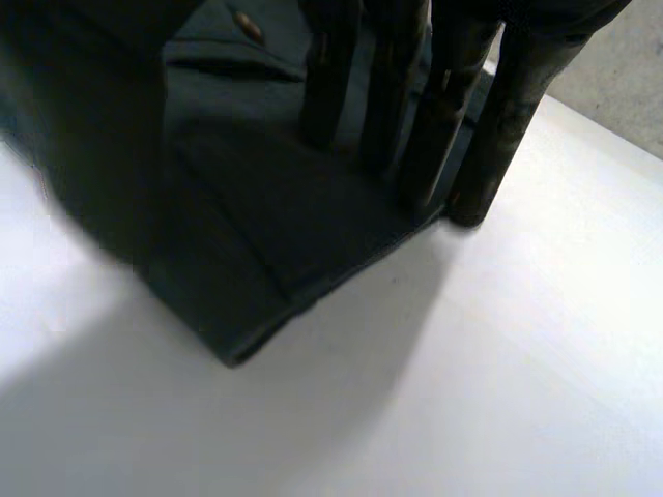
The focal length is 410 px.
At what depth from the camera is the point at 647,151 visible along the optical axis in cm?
55.0

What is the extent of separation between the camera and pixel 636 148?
20.59 inches

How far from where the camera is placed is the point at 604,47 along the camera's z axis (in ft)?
1.71

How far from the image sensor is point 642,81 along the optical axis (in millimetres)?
517

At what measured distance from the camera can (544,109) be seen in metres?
0.51

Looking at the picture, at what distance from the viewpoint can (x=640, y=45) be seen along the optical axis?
0.50 m

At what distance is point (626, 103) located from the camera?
53.6 centimetres

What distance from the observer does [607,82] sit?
0.54m

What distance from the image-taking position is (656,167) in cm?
50.0
